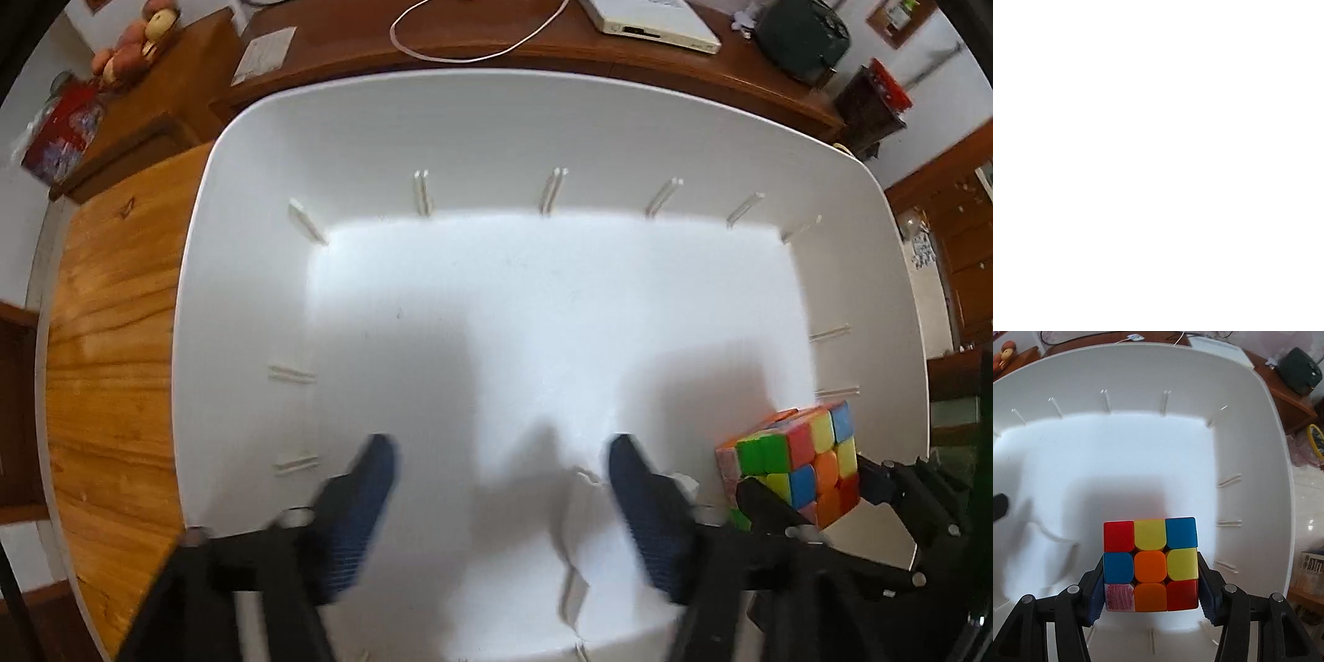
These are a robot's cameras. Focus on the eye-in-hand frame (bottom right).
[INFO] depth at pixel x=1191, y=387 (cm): 12.4
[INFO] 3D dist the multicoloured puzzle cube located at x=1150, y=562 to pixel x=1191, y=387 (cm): 14.1
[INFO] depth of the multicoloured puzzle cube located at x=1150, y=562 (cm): 8.5
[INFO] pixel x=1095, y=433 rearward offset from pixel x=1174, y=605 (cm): 7.6
